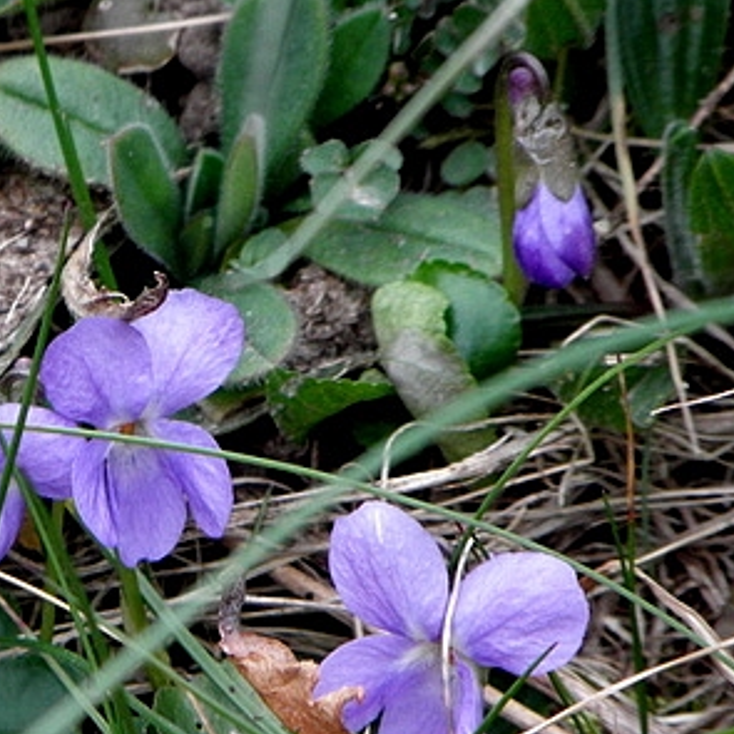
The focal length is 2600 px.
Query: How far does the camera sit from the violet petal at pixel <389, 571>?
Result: In this image, the depth of the violet petal at pixel <389, 571> is roughly 20.3 cm.
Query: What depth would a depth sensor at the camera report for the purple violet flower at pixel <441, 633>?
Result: From the viewpoint of this photo, the purple violet flower at pixel <441, 633> is 20.2 cm away.
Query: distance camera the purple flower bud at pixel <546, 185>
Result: The purple flower bud at pixel <546, 185> sits 22.7 cm from the camera.
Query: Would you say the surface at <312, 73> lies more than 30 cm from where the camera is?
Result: No.
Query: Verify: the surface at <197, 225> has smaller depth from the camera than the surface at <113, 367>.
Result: No.
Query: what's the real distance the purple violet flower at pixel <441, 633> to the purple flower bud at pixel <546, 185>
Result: The distance separating the purple violet flower at pixel <441, 633> and the purple flower bud at pixel <546, 185> is roughly 4.7 cm.
